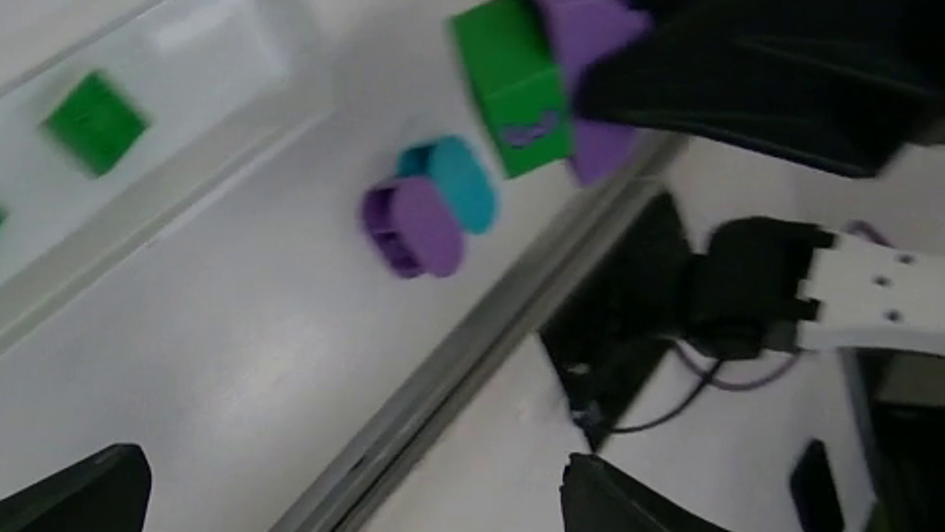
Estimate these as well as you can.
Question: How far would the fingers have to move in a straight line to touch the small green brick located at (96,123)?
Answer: 24.4 cm.

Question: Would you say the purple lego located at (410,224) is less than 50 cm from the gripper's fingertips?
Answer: Yep.

